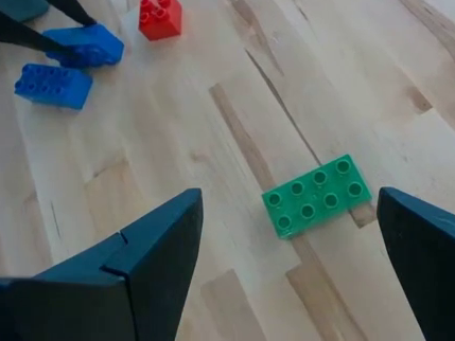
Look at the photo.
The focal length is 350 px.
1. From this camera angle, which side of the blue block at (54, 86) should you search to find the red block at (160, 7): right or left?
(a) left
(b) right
b
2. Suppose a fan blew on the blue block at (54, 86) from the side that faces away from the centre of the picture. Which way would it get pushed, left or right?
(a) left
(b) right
b
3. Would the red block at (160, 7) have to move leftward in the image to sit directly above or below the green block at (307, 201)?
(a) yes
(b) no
b
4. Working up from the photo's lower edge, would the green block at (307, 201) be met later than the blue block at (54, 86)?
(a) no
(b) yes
a
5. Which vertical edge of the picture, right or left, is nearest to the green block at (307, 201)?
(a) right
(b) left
a
